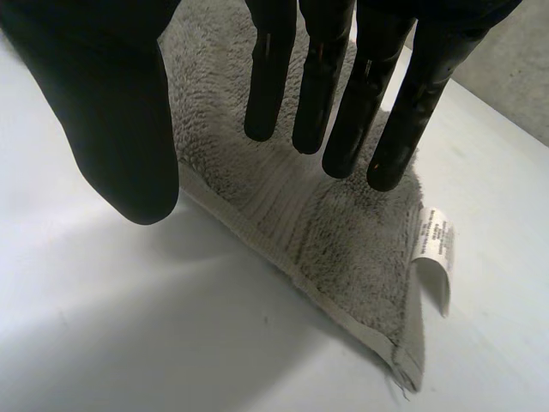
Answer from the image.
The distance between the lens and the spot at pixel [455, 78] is 24.8 in.
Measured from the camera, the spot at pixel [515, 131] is 21.3 in away.
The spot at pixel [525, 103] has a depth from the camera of 22.2 in.
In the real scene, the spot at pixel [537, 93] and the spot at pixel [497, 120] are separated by 3.2 in, point to point.
